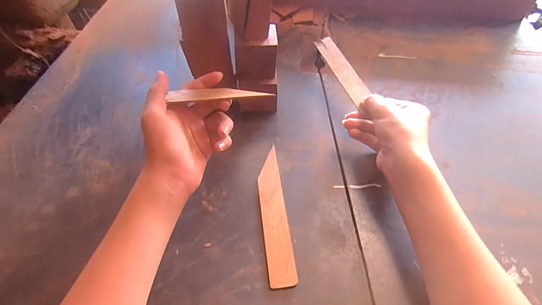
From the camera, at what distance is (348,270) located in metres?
0.31

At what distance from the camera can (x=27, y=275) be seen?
30.7cm

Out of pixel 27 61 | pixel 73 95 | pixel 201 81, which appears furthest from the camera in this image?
pixel 27 61

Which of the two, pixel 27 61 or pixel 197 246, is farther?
pixel 27 61

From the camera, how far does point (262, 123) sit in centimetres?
43.9

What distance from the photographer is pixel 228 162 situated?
39.6cm

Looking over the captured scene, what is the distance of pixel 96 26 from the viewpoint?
601 mm

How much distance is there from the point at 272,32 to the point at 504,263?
0.37m

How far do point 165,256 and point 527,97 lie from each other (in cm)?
56.3

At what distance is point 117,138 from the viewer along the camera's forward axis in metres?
0.42

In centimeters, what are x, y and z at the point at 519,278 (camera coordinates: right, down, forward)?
(24.9, 12.6, 30.9)

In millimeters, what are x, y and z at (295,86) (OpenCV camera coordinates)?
(39, -106, 490)

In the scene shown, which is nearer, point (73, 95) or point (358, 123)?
point (358, 123)

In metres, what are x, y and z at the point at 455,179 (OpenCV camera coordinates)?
(0.230, 0.033, 0.382)

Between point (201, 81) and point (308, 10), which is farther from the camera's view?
point (308, 10)

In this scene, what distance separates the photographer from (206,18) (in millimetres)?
365

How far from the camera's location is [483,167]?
0.39 meters

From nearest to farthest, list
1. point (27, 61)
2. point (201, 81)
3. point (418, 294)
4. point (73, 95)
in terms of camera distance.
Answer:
point (418, 294)
point (201, 81)
point (73, 95)
point (27, 61)

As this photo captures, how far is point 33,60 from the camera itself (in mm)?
611

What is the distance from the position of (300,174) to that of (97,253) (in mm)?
229

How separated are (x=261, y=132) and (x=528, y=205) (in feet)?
1.09

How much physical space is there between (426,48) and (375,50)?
0.10 metres

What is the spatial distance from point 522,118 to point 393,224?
28.2 cm
